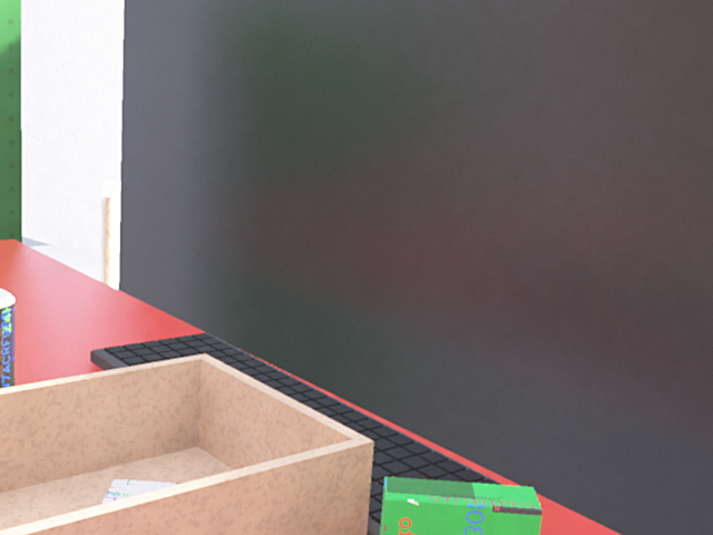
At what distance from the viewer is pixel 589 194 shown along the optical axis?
36.62 inches

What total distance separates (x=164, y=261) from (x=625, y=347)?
31.47 inches

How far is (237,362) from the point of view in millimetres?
969

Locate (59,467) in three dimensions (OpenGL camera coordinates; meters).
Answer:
(-0.211, -0.142, -0.732)

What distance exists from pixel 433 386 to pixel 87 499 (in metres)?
0.482

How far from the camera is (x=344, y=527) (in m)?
0.658

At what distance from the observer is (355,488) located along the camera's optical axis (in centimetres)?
65.6

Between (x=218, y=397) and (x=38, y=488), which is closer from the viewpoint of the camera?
(x=38, y=488)

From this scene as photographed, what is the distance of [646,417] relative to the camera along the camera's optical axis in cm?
90.7

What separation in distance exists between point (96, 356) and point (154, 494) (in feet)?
1.436

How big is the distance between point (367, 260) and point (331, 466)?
1.803 ft

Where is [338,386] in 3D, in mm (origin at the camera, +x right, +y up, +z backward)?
(-22, -141, -1233)

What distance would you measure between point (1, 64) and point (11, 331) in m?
0.819

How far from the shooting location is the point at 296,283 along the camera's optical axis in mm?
1276

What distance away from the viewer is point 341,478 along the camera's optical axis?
646 mm

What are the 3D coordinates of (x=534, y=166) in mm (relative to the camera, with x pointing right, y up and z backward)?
(167, 95, -975)

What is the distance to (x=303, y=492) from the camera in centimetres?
62.7

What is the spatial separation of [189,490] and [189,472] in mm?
195

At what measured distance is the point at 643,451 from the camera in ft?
2.995
